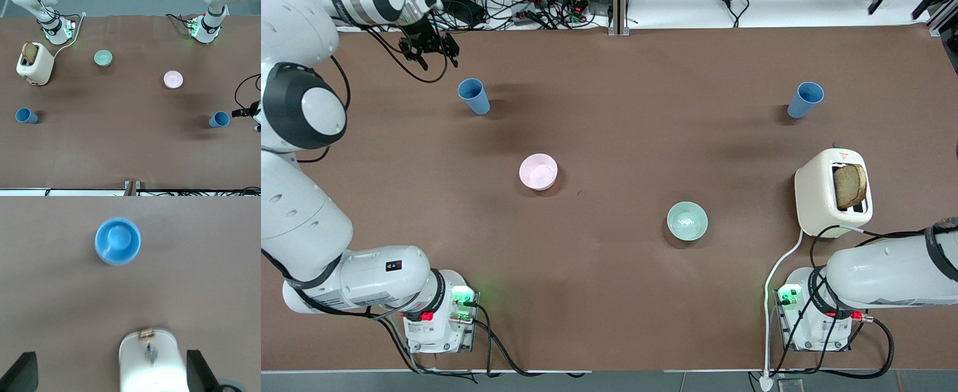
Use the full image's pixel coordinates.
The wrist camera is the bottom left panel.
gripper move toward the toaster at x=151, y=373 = 5.4 cm right, 16.8 cm down, 26.5 cm forward.
